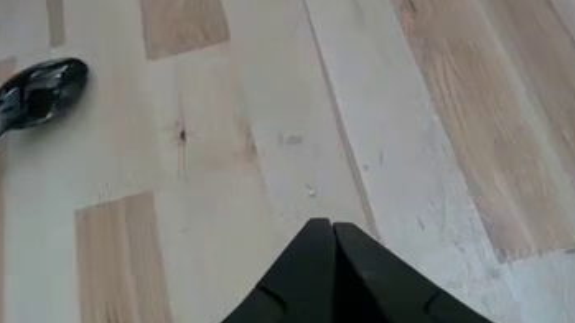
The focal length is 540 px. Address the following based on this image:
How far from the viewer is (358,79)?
0.870 feet

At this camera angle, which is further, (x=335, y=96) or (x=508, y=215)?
(x=335, y=96)

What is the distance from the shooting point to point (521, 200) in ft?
0.761

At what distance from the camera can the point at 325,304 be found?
0.070 metres

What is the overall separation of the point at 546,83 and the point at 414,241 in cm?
10.3

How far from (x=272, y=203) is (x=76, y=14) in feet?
0.537

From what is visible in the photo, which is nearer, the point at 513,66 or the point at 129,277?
the point at 129,277

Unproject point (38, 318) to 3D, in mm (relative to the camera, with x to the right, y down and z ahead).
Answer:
(-108, 68, 230)

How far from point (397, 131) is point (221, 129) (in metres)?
0.085

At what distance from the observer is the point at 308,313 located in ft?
0.219

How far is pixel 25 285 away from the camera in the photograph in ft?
0.776

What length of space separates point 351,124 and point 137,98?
11.0 centimetres

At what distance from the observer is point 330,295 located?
0.239 feet

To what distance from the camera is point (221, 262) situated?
0.764 ft

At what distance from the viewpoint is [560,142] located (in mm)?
242

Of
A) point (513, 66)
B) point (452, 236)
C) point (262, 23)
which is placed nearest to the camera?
point (452, 236)

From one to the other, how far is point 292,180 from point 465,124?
3.35 inches

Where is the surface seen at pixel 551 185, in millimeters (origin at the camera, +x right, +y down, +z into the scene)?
(115, 10, 234)

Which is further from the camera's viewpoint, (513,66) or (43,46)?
(43,46)

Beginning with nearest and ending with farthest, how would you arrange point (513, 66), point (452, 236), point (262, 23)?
point (452, 236) < point (513, 66) < point (262, 23)

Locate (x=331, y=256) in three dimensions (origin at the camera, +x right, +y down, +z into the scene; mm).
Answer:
(7, 15, 87)

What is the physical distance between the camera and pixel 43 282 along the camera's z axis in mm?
237

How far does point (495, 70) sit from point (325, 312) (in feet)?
0.738
